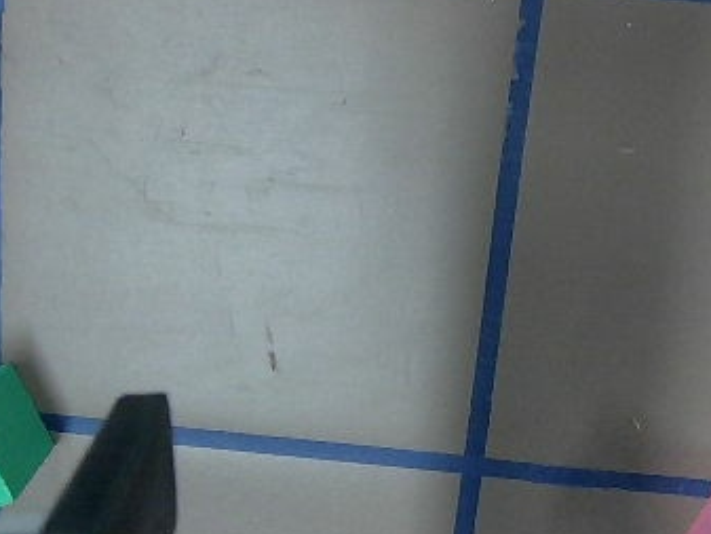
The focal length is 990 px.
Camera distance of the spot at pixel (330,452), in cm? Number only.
49.6

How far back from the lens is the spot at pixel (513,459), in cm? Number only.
48.9

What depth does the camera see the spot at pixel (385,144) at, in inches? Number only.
17.5

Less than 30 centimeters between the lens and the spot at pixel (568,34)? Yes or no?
No

